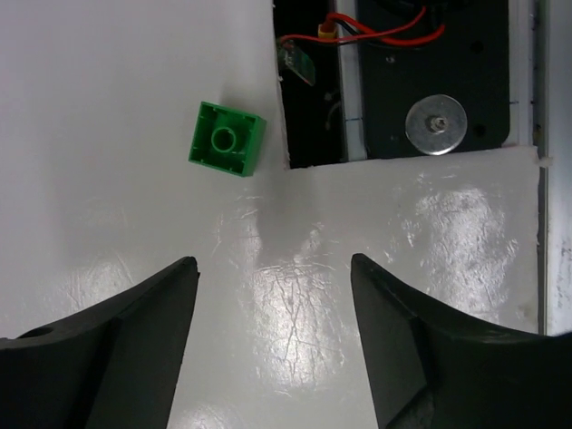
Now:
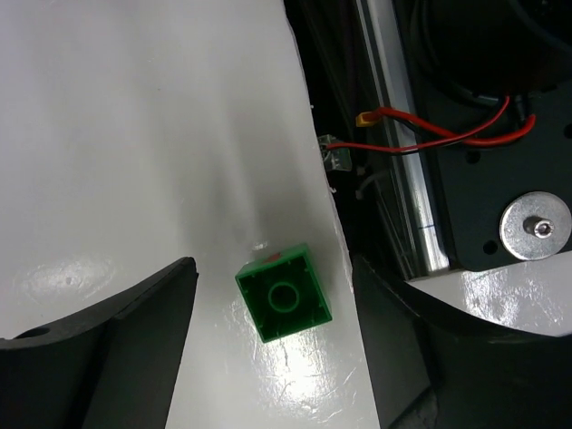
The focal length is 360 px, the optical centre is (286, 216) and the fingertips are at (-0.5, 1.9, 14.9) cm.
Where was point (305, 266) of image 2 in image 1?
[252, 128]
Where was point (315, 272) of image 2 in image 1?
[257, 138]
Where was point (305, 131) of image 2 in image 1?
[266, 23]
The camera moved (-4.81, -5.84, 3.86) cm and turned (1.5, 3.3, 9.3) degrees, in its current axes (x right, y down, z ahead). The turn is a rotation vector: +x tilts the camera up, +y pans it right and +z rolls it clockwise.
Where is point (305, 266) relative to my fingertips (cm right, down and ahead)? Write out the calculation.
Same point in image 1: (252, 128)
Lens distortion: small
With the camera's turn undone = (252, 128) rotated by (-1.5, -3.3, -9.3) degrees = (218, 146)
Disparity in y = 146 - 266 = -120 px
Pixels from centre = 146 - 216 = -70 px
Depth = (focal length * move down - pixels from centre * move ahead) / disparity = (360 * (-5.84) - (-70) * 3.86) / (-120) = (-2102.4 - (-270.2)) / (-120) = -1832.2 / (-120) = 15.3 cm
Right of the camera = (x - centre x) * depth / focal length = (305 - 286) * 15.3 / 360 = 0.8 cm
Down from the camera = (y - centre y) * depth / focal length = (266 - 216) * 15.3 / 360 = 2.1 cm
Offset = (right, down, depth) - fingertips = (0.8, 2.1, 15.3) - (-0.5, 1.9, 14.9) = (1.3, 0.2, 0.4) cm
Between the fingers? yes
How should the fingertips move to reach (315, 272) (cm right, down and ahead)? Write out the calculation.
Same point in image 1: (257, 138)
Lens distortion: small
With the camera's turn undone = (257, 138) rotated by (-1.5, -3.3, -9.3) degrees = (225, 155)
Disparity in y = 155 - 272 = -117 px
Pixels from centre = 155 - 216 = -61 px
Depth = (focal length * move down - pixels from centre * move ahead) / disparity = (360 * (-5.84) - (-61) * 3.86) / (-117) = (-2102.4 - (-235.46)) / (-117) = -1866.94 / (-117) = 16.0 cm
Right of the camera = (x - centre x) * depth / focal length = (315 - 286) * 16.0 / 360 = 1.3 cm
Down from the camera = (y - centre y) * depth / focal length = (272 - 216) * 16.0 / 360 = 2.5 cm
Offset = (right, down, depth) - fingertips = (1.3, 2.5, 16.0) - (-0.5, 1.9, 14.9) = (1.8, 0.6, 1.1) cm
Between the fingers? maybe
